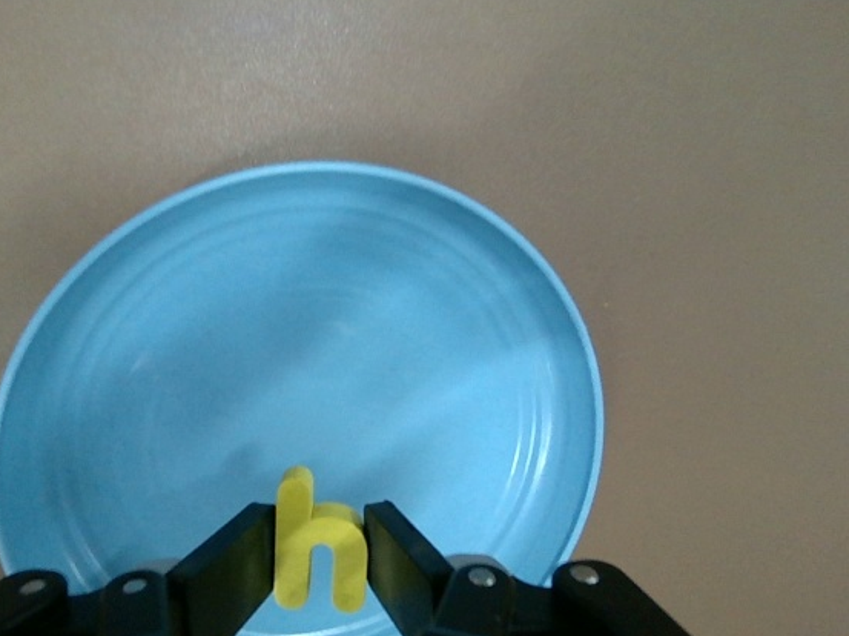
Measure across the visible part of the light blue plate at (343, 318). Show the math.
Real size ~ 18.2 cm
Edge pixels: (3, 379), (596, 369)
Size in pixels = sqrt((596 - 3)**2 + (379 - 369)**2) = 593 px
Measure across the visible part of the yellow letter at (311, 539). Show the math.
Real size ~ 2.1 cm
Edge pixels: (275, 539), (364, 539)
Size in pixels = 364 - 275 = 89 px
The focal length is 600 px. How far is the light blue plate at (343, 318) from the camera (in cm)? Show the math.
Depth = focal length * real size / size in pixels = 600 * 18.2 / 593 = 18.4 cm
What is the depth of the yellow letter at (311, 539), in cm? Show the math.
Depth = focal length * real size / size in pixels = 600 * 2.1 / 89 = 14.2 cm
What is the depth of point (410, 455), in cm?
21.5
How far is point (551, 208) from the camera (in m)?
0.211
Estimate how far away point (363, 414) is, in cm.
20.9
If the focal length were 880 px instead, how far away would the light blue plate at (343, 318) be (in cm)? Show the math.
Depth = focal length * real size / size in pixels = 880 * 18.2 / 593 = 27.0 cm
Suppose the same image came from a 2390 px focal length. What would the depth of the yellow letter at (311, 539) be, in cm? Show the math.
Depth = focal length * real size / size in pixels = 2390 * 2.1 / 89 = 56.4 cm
